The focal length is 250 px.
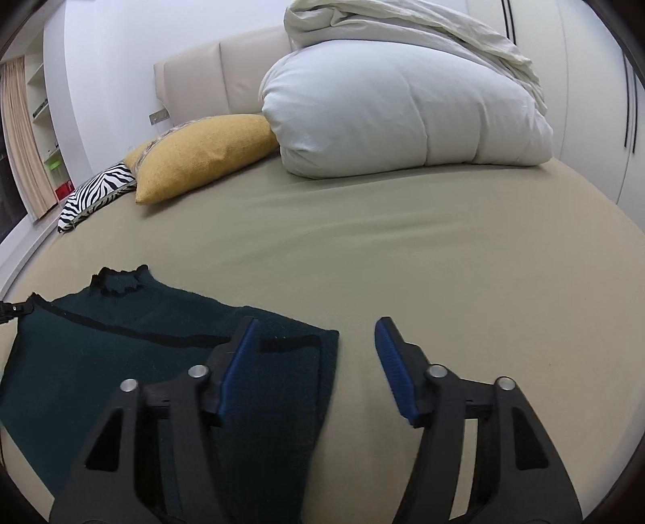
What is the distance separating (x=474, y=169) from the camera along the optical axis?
299 millimetres

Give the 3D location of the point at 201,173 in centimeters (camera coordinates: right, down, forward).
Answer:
(-19.9, -15.6, 39.7)

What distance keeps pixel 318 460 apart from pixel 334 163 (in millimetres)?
277

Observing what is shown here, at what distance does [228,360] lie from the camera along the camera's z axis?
81mm

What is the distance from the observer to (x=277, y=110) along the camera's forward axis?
0.234 m

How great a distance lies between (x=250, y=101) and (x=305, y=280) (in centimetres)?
135.7

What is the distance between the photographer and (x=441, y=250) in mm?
184

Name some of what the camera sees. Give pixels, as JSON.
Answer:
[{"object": "sweater", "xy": [100, 343]}]

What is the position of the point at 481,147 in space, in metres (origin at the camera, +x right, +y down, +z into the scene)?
(0.237, -0.158, 0.265)

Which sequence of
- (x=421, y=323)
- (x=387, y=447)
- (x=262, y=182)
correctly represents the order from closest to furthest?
(x=387, y=447), (x=421, y=323), (x=262, y=182)

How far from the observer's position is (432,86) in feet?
0.680

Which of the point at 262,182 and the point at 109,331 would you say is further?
the point at 262,182

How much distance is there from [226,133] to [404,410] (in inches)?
18.84

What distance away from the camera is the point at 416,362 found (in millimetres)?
78

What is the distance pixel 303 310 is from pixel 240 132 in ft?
1.307

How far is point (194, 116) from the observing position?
45.23 inches

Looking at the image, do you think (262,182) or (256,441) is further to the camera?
(262,182)

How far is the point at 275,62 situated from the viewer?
104.1cm
